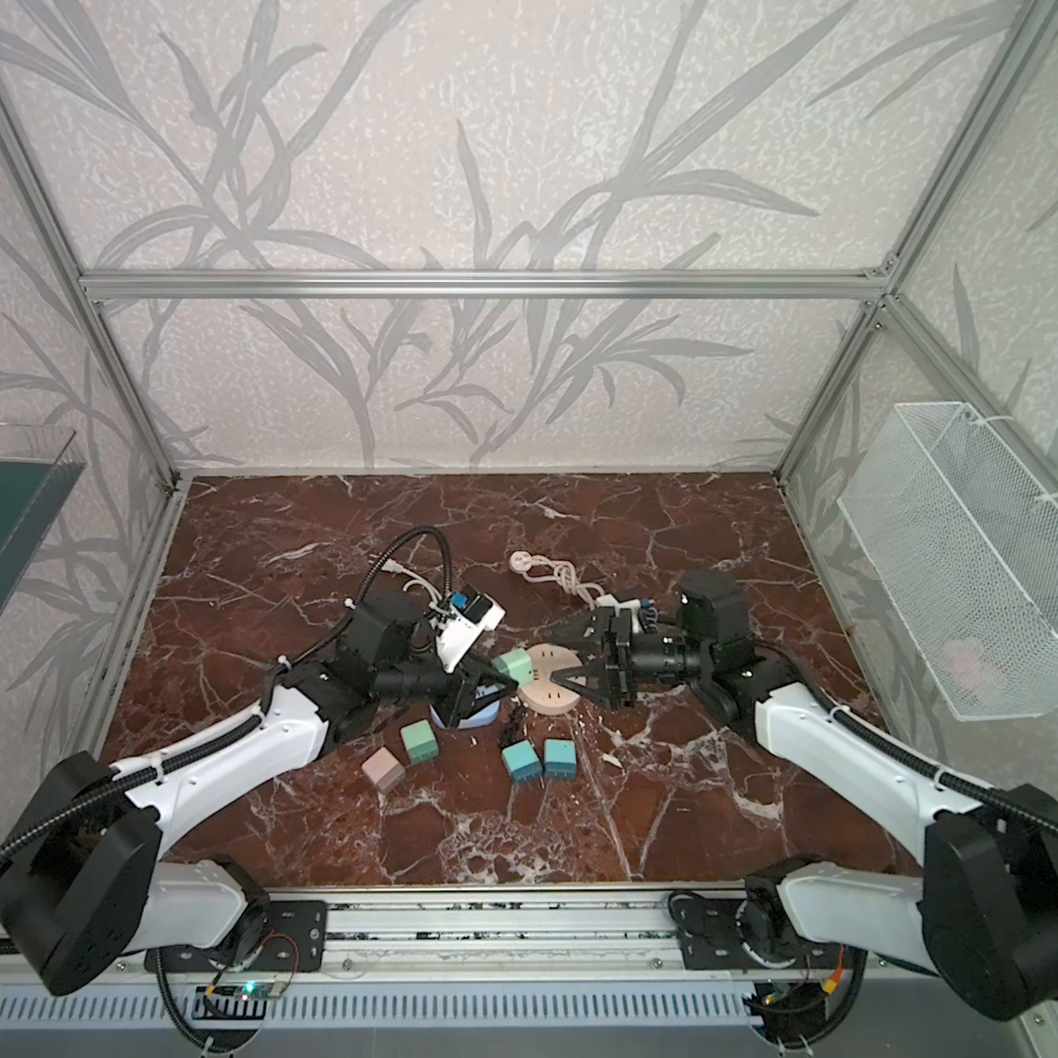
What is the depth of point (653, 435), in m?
1.239
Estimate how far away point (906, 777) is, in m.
0.484
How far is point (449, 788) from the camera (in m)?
0.868
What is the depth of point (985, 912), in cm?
41.3
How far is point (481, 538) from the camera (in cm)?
114.7
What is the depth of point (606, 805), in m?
0.852
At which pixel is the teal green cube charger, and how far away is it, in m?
(559, 753), 0.878 m
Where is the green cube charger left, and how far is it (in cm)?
(422, 745), 87.8 cm
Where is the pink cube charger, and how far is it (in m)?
(382, 767), 0.859 m
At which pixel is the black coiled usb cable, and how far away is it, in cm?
(515, 731), 90.7 cm
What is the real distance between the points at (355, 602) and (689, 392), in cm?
80.1
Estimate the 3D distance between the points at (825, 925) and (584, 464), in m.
0.845
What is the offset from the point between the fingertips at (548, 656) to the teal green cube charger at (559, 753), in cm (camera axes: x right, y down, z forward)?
2.9, 15.0, 9.6
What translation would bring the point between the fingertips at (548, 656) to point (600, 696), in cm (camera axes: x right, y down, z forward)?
5.6, 4.0, -2.9
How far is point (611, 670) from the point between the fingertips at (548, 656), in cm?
8.3
